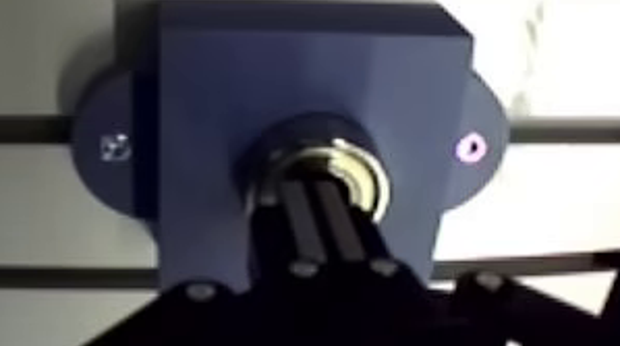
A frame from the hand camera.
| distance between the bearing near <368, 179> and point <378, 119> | 0.6 inches |
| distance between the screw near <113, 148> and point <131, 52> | 1.0 inches |
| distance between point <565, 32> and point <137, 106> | 4.8 inches |
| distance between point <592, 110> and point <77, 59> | 5.9 inches |
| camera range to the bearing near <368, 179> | 7.4 inches |
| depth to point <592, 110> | 9.1 inches |
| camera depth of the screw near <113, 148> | 7.9 inches |
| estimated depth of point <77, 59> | 7.7 inches |
